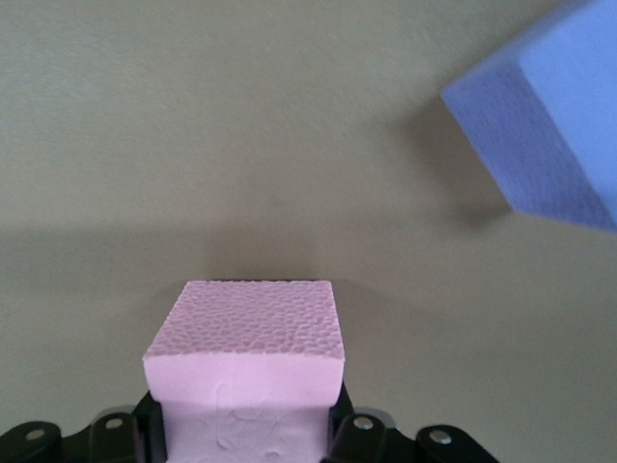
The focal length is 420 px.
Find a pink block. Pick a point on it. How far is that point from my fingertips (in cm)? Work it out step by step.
Where the fingertips would meet: pixel (251, 400), depth ≈ 16.4 cm
Pink block: pixel (244, 337), depth ≈ 12.7 cm
Forward = object depth - fingertip depth = 12.7 - 16.4 = -3.7 cm
Right of the fingertips ≈ 0.0 cm
Down from the fingertips ≈ -3.4 cm
Total distance = √(forward² + right² + down²) = √((-3.7)² + 0.0² + (-3.4)²) = 5.0 cm
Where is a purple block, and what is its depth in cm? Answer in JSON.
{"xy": [547, 132], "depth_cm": 11.5}
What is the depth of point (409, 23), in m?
0.160
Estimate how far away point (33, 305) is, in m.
0.191
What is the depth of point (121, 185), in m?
0.178
